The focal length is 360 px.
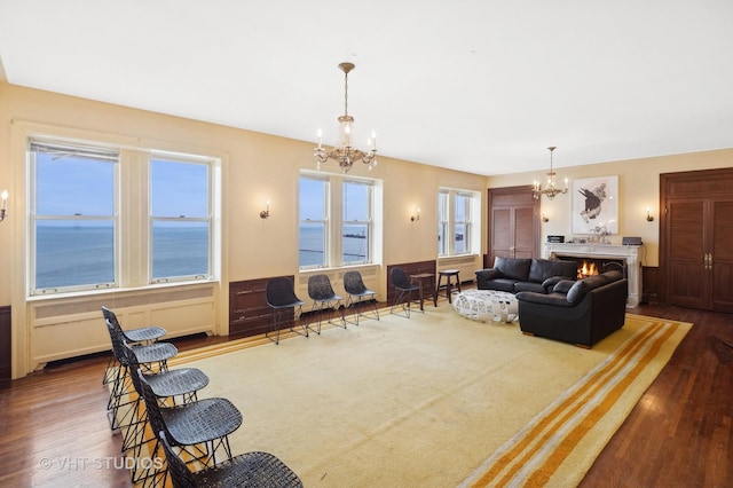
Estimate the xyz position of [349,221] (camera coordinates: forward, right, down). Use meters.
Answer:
(6.93, -0.32, -0.42)

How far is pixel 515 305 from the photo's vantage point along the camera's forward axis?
18.7 ft

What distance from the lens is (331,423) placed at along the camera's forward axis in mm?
2846

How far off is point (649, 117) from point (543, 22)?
319cm

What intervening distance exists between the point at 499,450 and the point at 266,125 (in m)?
4.58

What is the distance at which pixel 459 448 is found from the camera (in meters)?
2.52

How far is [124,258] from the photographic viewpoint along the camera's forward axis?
14.4 feet

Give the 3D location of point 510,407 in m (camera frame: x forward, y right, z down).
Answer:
(3.08, 1.21, 1.38)

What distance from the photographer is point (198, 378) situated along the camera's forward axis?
8.64 feet

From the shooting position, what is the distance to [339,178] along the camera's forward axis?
21.9 ft

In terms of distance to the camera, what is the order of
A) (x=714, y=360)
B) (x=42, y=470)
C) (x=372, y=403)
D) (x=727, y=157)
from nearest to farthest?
(x=42, y=470) < (x=372, y=403) < (x=714, y=360) < (x=727, y=157)

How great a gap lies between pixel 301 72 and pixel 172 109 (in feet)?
6.57

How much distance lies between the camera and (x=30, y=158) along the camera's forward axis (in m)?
3.89

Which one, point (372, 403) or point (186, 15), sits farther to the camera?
point (372, 403)

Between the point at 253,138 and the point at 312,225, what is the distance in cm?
177

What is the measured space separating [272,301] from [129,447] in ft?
8.56

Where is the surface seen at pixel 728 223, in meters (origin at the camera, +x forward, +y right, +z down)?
(6.37, 6.33, -0.35)

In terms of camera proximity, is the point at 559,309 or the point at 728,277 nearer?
the point at 559,309

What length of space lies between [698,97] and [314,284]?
520 cm

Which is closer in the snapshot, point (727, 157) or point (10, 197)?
point (10, 197)

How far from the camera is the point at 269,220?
5543 millimetres

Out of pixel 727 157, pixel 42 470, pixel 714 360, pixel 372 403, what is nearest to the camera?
pixel 42 470

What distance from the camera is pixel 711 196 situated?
652 cm
